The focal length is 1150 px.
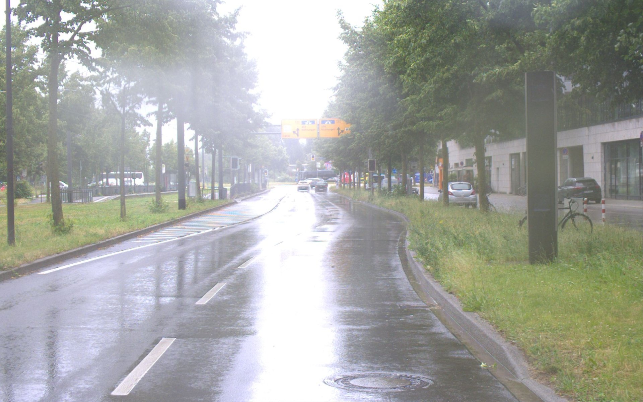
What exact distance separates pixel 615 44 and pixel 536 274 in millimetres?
6398

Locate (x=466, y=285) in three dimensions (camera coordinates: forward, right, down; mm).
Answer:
(14386, 1842, 1105)

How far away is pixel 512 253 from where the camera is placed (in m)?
19.1

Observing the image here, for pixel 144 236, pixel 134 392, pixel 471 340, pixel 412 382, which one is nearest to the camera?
pixel 134 392

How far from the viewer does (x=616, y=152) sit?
238 feet

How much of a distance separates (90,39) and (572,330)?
19.4 m

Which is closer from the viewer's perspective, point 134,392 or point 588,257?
point 134,392

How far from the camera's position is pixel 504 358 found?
31.3ft

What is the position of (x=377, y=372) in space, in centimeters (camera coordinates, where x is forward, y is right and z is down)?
(892, 45, 136)

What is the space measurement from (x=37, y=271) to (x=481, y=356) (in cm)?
1010

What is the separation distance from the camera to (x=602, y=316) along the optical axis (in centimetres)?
1098

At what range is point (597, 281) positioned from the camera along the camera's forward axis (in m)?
14.7

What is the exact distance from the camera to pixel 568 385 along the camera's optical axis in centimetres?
805

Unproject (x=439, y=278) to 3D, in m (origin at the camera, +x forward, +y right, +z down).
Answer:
(16.67, 1.74, 1.17)

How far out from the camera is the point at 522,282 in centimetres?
1444

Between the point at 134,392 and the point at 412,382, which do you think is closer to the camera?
the point at 134,392

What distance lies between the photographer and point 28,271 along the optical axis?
17.8m

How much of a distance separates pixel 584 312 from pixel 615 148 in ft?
209

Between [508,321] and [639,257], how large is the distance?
5.51 meters

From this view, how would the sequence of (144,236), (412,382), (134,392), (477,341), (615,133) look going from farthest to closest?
(615,133)
(144,236)
(477,341)
(412,382)
(134,392)

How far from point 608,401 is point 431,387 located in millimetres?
2260

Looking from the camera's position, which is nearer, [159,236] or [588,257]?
[588,257]

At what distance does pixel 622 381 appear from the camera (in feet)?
26.0
